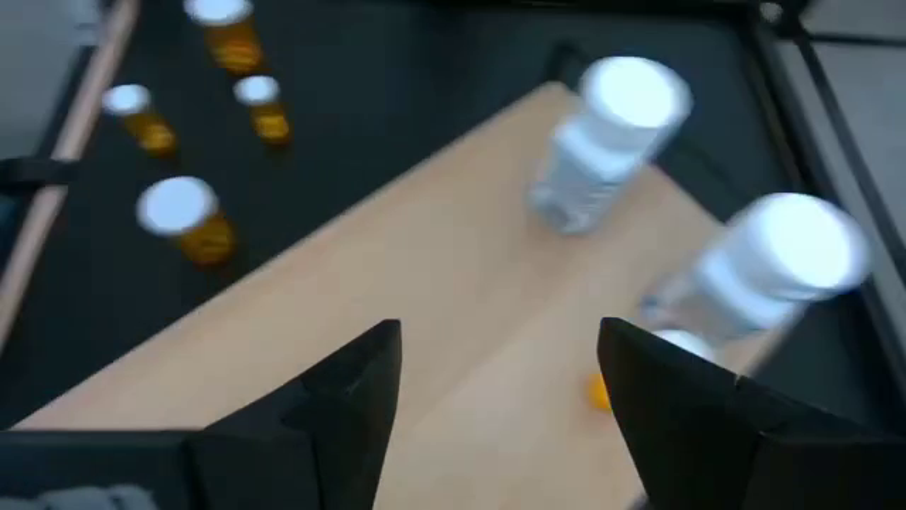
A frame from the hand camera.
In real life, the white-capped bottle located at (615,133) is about 90 mm long.
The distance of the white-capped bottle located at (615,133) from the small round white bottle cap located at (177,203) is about 299 mm.
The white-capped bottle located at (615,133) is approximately 37 mm in width.
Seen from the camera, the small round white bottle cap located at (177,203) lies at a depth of 326 mm.
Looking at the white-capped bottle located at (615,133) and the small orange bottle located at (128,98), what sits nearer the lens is the white-capped bottle.
